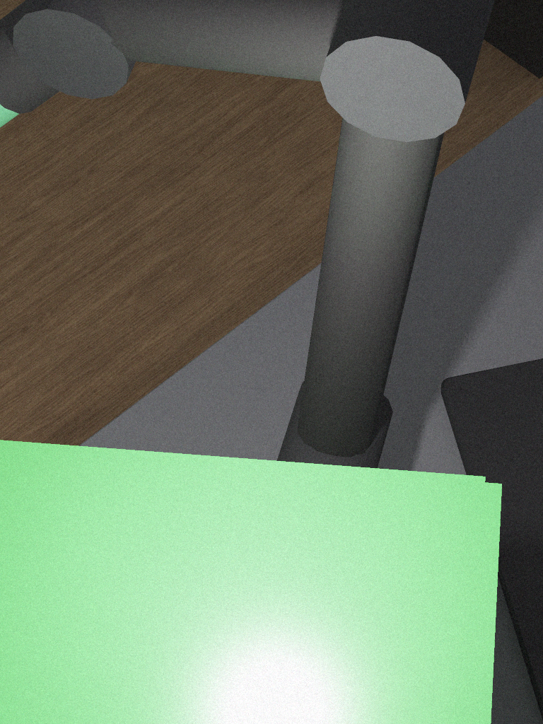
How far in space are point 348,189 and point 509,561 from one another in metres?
0.47

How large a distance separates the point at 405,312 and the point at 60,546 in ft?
1.99

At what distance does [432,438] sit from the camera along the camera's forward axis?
122.6 centimetres

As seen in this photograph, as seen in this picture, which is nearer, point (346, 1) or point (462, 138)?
point (346, 1)

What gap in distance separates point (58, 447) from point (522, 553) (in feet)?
1.61

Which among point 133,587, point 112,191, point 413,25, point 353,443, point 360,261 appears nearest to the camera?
point 413,25

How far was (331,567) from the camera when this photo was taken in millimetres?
725

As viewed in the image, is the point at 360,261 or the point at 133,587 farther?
the point at 360,261

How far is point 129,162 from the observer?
2.52 m

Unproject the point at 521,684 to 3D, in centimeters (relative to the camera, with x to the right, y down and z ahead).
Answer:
(17.7, 22.8, 111.1)

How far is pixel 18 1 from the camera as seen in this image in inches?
108.10

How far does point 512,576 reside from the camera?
1.14 metres

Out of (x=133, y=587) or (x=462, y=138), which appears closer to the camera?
(x=133, y=587)

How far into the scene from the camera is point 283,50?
723mm

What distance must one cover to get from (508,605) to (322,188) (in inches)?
55.53

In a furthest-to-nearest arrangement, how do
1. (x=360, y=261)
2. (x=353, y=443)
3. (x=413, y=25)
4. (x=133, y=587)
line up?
(x=353, y=443) → (x=360, y=261) → (x=133, y=587) → (x=413, y=25)

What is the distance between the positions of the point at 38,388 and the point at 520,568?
4.150ft

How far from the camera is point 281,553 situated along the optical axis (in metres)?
0.73

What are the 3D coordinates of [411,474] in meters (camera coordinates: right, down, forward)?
(0.067, 0.054, 0.749)

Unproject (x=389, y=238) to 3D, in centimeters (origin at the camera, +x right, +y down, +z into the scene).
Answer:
(5.9, -6.2, 79.0)

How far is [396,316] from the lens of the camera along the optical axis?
866 millimetres

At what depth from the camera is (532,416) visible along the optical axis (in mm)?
1218

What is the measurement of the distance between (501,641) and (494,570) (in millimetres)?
430
